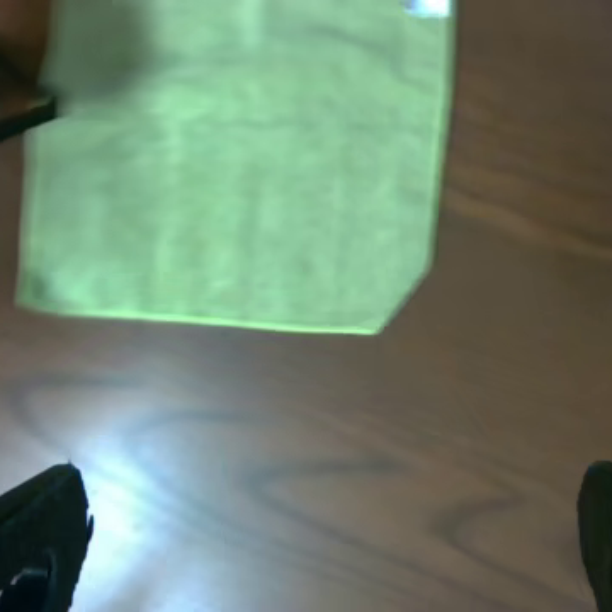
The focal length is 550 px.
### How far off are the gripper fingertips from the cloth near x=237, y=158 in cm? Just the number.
35.8

